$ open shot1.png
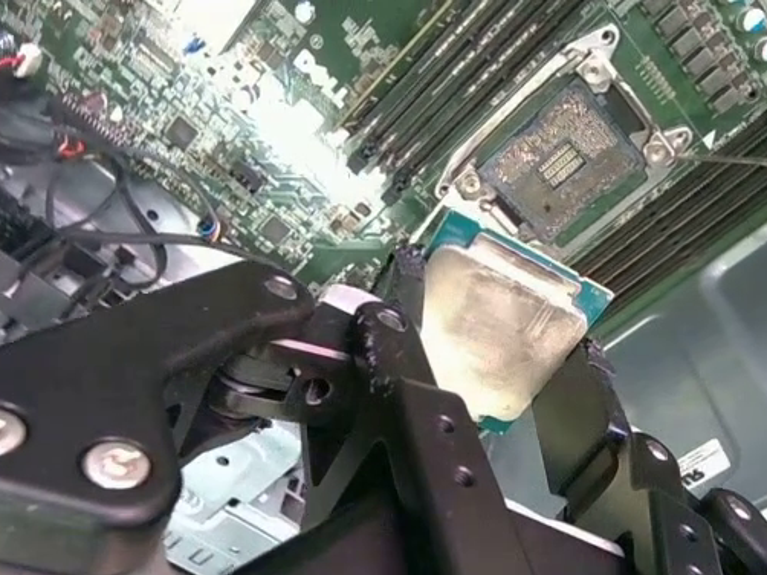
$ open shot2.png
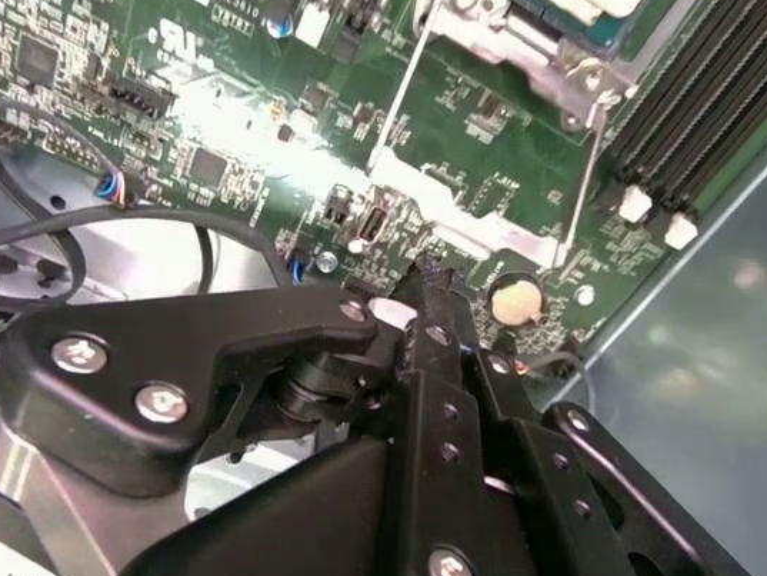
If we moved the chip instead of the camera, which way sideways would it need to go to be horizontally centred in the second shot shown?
Right

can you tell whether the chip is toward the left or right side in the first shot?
Right

